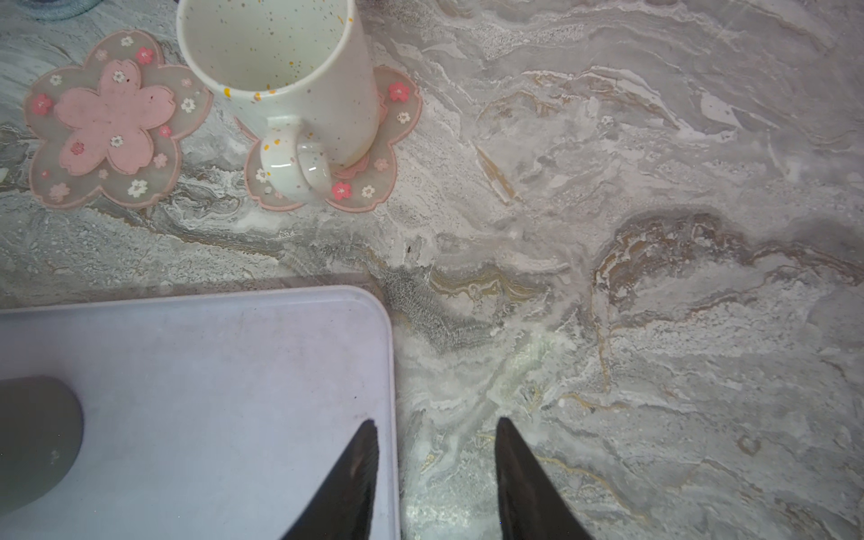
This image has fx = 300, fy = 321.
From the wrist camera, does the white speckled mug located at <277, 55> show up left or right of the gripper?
left
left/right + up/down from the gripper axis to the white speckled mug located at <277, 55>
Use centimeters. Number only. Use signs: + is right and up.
-10.7, 11.4
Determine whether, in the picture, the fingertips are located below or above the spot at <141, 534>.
above
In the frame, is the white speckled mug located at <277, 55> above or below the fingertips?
above
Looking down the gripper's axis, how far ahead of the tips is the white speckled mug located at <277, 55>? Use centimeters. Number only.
19.2
